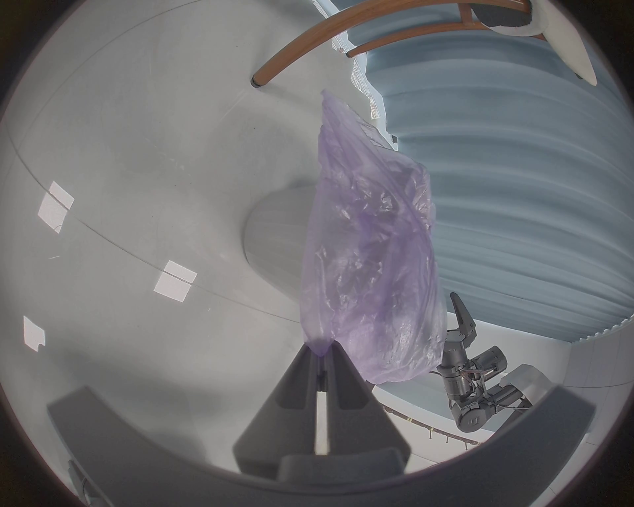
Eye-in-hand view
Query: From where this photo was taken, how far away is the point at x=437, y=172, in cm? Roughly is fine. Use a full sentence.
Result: The depth of the point at x=437, y=172 is 66 cm.
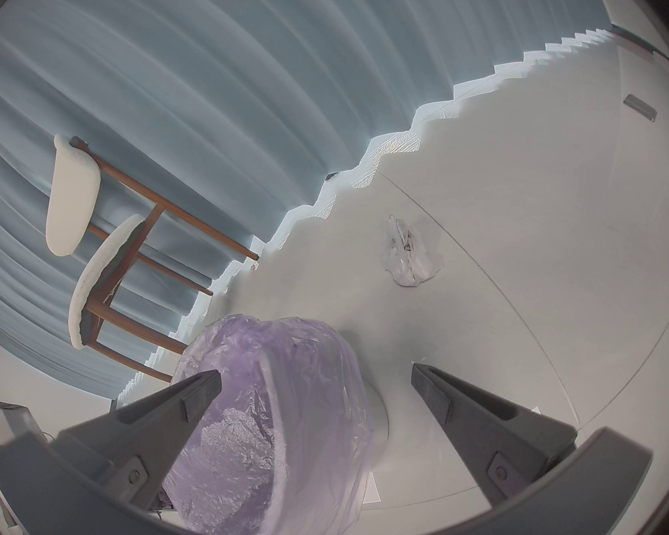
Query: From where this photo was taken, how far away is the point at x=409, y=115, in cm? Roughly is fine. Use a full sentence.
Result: The depth of the point at x=409, y=115 is 52 cm.
